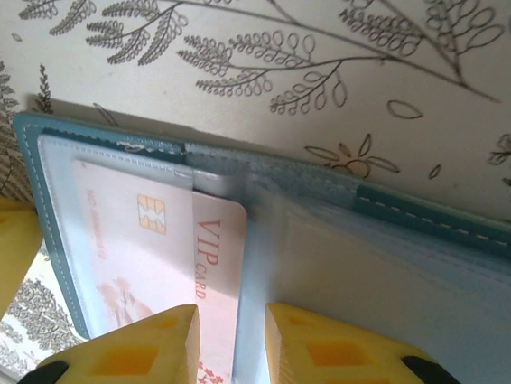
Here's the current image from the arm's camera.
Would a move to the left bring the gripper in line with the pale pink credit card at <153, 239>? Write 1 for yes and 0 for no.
1
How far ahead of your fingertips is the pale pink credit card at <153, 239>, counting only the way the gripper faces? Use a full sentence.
To be level with the pale pink credit card at <153, 239>, the gripper must still advance 0.019 meters.
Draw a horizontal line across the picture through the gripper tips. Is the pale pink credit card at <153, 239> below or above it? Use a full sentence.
The pale pink credit card at <153, 239> appears above the gripper tips in the picture.
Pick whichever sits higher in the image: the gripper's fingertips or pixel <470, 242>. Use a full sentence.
In the image, pixel <470, 242> appears higher than the gripper's fingertips.
